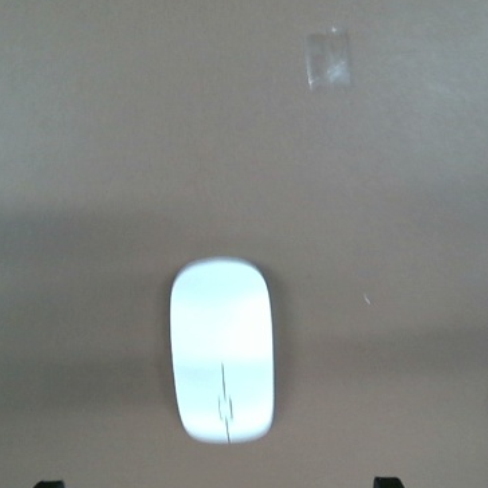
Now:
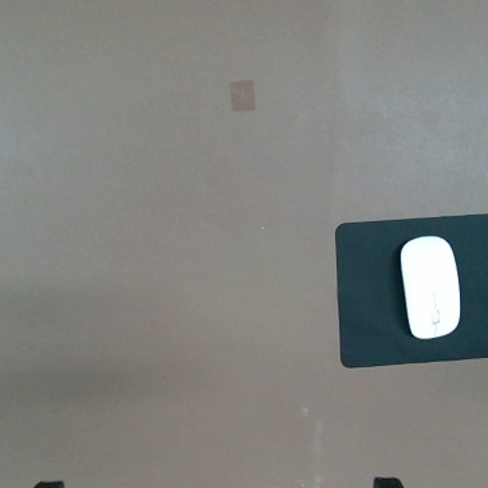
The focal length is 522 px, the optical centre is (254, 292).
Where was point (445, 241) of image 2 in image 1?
out of view
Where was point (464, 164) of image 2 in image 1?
out of view
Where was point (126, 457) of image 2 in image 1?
out of view
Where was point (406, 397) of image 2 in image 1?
out of view
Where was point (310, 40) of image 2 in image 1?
out of view
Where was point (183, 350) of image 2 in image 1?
out of view
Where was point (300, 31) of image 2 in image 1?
out of view
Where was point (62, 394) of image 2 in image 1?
out of view
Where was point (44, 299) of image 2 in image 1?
out of view
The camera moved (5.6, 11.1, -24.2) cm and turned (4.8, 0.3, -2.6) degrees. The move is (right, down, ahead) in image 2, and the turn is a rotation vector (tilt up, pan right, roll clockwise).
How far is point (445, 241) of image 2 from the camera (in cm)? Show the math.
Same point in image 1: out of view, so can't triangulate
Depth by eye ≈ 56.3 cm
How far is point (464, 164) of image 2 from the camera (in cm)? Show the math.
Same point in image 1: out of view, so can't triangulate
Depth by eye ≈ 55.2 cm
